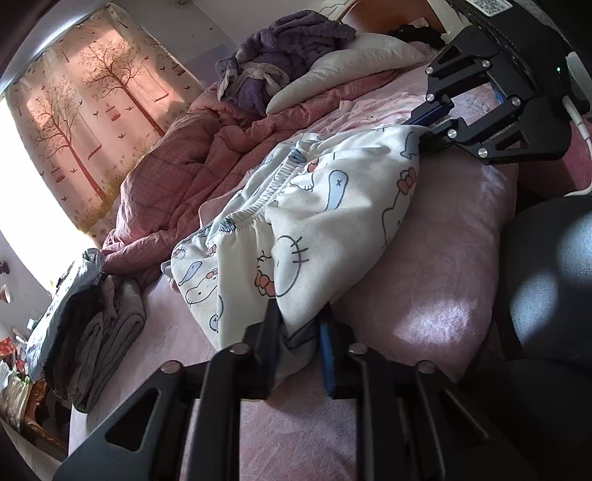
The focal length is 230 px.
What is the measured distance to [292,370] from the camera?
0.100 meters

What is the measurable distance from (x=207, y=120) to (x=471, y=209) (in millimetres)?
719

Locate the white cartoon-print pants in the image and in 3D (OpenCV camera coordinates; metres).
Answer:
(314, 207), at (0.012, -0.023, 0.134)

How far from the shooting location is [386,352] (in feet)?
0.297

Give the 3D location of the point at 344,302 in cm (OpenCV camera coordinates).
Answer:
(2.7, 3.1, 12.2)

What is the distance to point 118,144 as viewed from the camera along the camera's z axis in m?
0.954

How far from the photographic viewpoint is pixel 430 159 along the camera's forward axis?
15.5 centimetres

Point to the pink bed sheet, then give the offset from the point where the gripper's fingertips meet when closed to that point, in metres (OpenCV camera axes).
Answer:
(444,266), offset (0.079, -0.024, -0.030)

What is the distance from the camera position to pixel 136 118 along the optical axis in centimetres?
99.0

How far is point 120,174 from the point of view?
39.73 inches

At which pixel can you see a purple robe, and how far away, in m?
(273, 59), 0.502 m

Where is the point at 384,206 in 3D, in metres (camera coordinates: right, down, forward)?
(0.048, -0.022, 0.114)

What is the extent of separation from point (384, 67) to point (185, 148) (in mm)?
583

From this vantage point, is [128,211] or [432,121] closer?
[432,121]

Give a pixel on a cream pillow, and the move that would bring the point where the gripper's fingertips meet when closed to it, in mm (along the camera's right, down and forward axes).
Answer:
[344,63], offset (133, -529, 323)

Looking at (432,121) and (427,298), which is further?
(432,121)

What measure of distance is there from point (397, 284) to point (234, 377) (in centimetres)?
9.0

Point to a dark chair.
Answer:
(551,281)

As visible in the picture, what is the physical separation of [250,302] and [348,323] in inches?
2.25

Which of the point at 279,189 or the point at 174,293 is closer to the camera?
the point at 279,189

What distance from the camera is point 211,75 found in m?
1.233

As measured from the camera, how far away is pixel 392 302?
0.345 feet

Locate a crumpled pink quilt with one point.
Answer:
(177, 178)
